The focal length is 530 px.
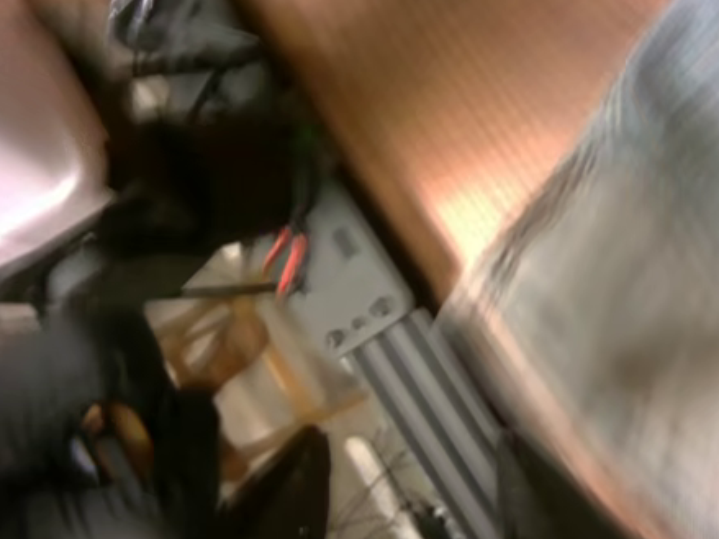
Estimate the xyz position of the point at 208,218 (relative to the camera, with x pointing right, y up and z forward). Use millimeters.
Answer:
(-64, 22, 237)

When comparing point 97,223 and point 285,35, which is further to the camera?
point 285,35

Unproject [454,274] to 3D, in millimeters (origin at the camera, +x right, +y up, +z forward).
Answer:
(46, -2, 254)

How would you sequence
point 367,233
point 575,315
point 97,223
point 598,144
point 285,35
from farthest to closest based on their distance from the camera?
point 285,35 → point 367,233 → point 575,315 → point 598,144 → point 97,223

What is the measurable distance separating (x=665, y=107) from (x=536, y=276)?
0.08 m

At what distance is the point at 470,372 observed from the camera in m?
0.26

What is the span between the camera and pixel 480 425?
256 millimetres

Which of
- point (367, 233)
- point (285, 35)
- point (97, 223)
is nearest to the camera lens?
point (97, 223)

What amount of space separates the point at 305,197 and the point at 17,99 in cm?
15.0

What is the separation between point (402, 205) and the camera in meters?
0.26

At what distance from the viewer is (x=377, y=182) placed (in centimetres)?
26.8

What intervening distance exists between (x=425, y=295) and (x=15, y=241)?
169mm

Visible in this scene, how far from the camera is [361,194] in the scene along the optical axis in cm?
27.6

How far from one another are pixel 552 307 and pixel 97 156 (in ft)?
0.59

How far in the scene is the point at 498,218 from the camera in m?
0.23

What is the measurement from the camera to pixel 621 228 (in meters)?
0.20

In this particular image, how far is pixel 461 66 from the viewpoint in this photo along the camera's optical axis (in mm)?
225

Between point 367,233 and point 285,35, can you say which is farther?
point 285,35

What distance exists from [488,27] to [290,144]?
104mm

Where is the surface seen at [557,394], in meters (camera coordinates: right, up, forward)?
(0.091, -0.057, 0.236)

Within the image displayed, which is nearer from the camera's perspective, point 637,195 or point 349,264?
point 637,195

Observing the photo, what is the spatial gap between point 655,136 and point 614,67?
0.03 m

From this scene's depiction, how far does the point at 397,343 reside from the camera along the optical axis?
0.885 ft
